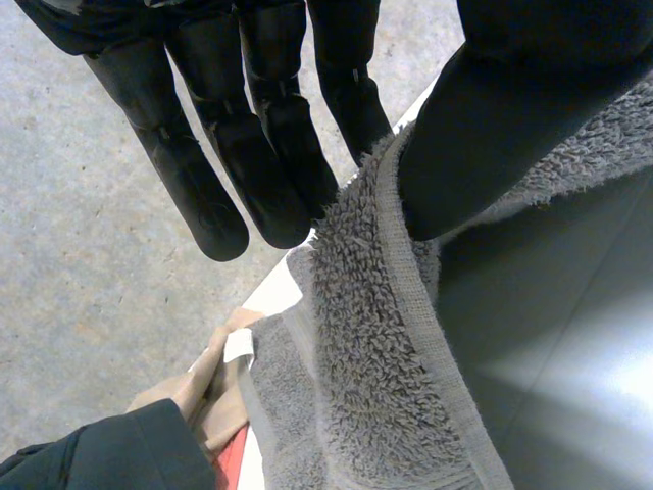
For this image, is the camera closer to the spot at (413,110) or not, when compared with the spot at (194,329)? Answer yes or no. no
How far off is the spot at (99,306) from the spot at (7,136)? 0.265 m
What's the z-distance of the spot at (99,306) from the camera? 0.592 m
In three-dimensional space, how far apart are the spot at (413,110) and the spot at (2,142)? 0.663 m
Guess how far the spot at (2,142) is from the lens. 0.544 m
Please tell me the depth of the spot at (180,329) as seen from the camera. 0.637 m
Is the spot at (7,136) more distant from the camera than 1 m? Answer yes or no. no
